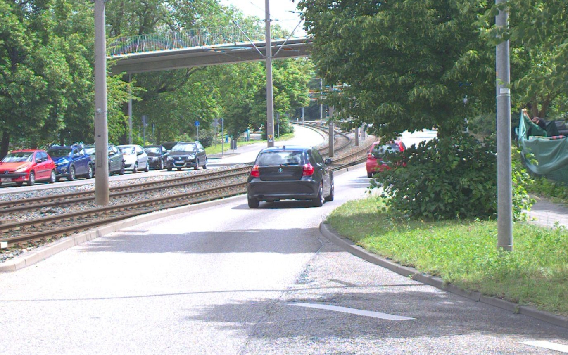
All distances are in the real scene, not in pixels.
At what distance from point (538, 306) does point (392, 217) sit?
10578 millimetres

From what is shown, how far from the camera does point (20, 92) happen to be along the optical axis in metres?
63.8

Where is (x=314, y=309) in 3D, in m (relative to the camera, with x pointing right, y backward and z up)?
(0.28, -12.90, -1.19)

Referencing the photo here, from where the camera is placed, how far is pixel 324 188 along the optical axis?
31.6 meters

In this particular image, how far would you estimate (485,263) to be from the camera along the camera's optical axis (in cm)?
1506

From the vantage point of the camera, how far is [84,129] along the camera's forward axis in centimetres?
7731

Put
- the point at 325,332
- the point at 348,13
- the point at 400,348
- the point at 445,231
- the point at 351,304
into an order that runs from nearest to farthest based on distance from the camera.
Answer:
the point at 400,348 < the point at 325,332 < the point at 351,304 < the point at 445,231 < the point at 348,13

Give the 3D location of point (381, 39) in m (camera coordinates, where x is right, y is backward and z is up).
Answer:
(1.46, -21.18, 2.05)

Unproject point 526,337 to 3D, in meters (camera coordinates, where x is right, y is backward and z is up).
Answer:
(1.93, -11.32, -1.26)

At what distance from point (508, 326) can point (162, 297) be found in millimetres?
3605

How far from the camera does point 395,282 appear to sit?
1583 cm

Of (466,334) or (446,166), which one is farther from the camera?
(446,166)

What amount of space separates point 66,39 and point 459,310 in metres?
55.6

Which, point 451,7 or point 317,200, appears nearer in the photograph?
point 451,7

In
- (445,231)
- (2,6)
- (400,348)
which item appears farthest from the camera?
(2,6)

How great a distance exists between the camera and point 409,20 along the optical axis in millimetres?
21221

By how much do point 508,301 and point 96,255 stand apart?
781cm

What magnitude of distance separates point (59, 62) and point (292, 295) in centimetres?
5243

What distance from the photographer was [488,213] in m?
21.8

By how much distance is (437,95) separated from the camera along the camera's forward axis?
70.3ft

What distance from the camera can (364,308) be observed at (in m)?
13.0

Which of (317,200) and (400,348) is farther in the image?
(317,200)

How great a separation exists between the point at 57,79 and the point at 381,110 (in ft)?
146
